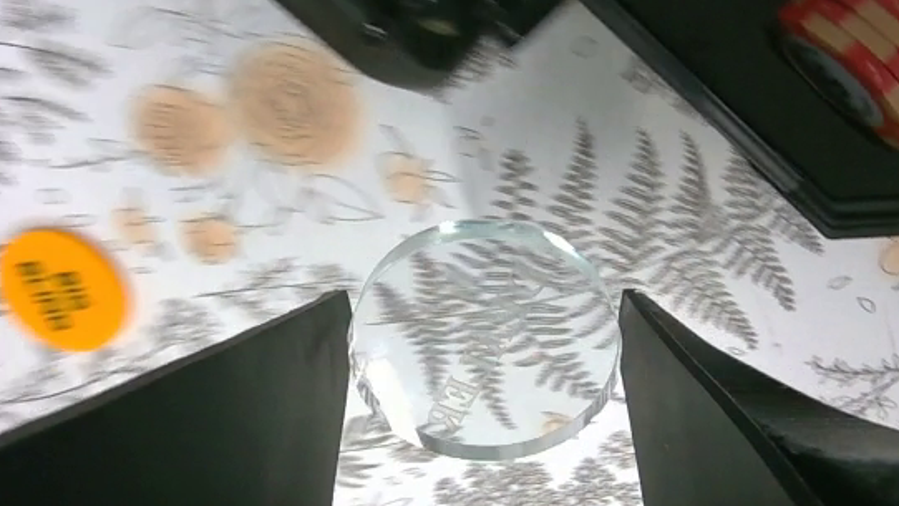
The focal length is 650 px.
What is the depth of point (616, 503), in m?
0.248
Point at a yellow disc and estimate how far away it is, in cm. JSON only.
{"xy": [62, 286], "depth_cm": 23.3}
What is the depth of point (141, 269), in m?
0.229
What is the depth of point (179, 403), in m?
0.082
